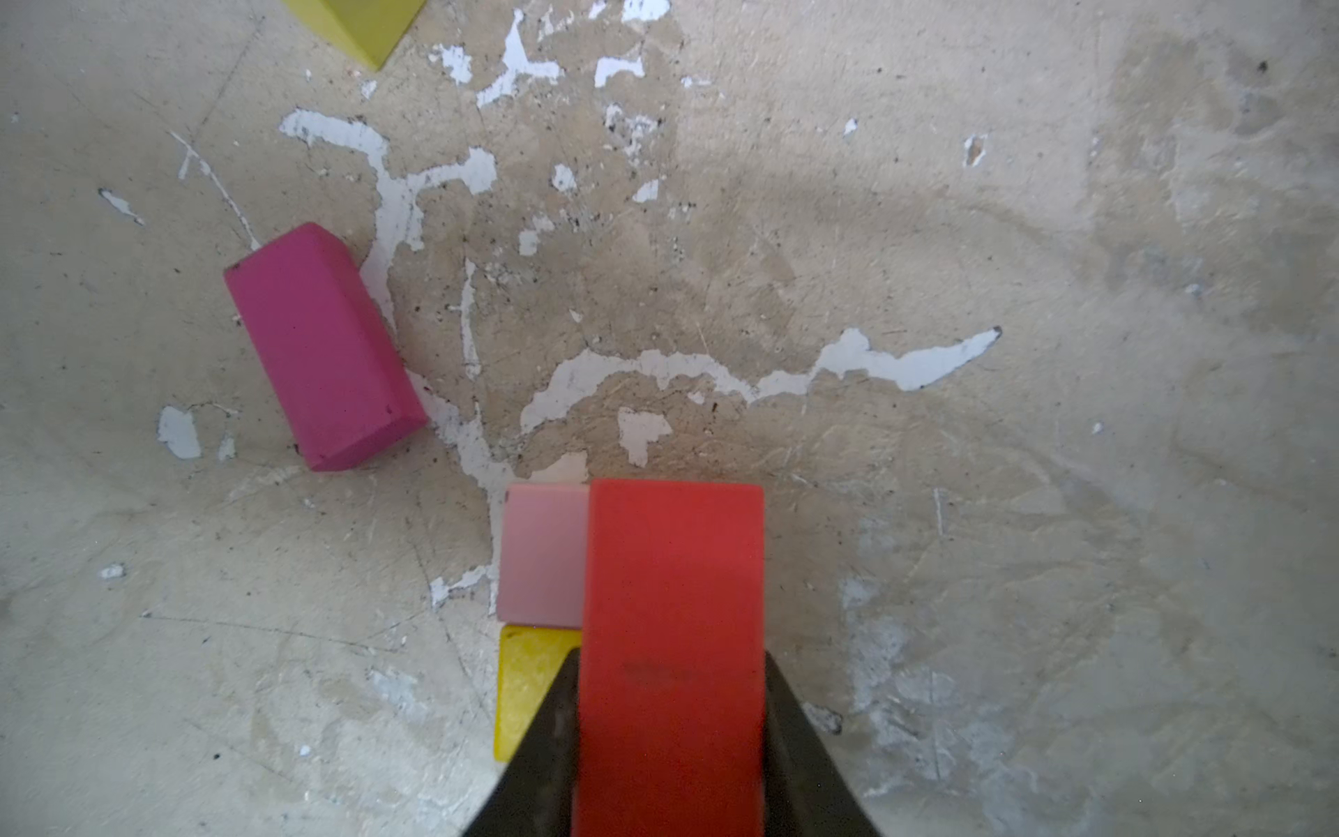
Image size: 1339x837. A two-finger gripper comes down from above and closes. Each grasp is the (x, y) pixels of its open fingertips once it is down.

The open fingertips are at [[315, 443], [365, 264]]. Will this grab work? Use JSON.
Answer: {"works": false, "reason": "too_narrow"}

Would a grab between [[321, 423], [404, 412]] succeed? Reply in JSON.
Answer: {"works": false, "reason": "too_narrow"}

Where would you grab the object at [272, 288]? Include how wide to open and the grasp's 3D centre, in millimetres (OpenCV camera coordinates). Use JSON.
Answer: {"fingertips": [[264, 397], [417, 307]], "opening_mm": 52, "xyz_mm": [-97, -17, 140]}

